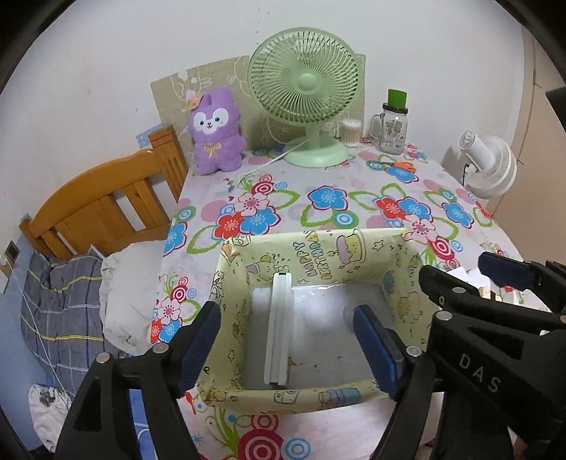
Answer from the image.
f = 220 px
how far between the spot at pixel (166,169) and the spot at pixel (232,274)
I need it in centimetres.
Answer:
49.4 centimeters
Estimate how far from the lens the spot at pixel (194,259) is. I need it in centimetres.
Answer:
33.7 centimeters
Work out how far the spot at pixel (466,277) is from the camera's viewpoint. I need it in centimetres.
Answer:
23.4 centimeters
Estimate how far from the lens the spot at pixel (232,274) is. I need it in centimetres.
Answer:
21.6 centimeters
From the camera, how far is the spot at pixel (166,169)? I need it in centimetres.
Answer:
53.0 centimeters
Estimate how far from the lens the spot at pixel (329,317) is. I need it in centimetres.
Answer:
24.8 centimeters
